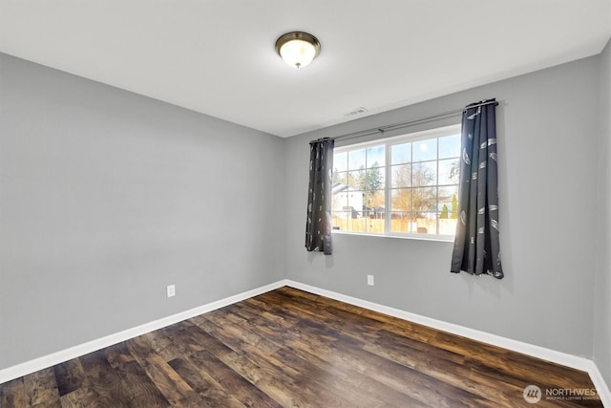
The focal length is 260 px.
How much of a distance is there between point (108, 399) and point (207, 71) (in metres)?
2.60

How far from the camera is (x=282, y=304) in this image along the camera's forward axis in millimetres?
3488

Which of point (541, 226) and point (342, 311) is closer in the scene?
point (541, 226)

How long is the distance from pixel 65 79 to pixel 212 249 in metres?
2.18

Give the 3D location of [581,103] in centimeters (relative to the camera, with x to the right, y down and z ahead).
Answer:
(221, -80, 208)

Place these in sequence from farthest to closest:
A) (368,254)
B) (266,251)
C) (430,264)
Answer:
(266,251), (368,254), (430,264)

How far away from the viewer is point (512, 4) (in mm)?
1511

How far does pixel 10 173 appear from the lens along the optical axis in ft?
6.59

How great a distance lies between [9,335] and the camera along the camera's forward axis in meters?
1.99

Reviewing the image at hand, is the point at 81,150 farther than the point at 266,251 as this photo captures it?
No

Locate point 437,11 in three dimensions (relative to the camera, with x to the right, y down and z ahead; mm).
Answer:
(798, -1159, 1568)

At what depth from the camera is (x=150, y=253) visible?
2.78 metres

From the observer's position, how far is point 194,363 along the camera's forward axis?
219cm

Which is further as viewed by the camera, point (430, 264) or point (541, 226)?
point (430, 264)

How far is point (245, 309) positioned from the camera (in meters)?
3.33

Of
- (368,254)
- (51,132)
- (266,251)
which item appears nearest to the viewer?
(51,132)

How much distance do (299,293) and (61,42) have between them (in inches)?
143

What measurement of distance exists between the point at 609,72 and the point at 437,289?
7.15 feet

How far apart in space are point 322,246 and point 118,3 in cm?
313

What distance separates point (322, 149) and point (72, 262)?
9.89 ft

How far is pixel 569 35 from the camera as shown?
179cm

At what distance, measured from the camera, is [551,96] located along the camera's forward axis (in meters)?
2.20

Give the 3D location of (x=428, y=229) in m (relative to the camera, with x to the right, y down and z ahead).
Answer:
(1.39, 0.29, 2.94)
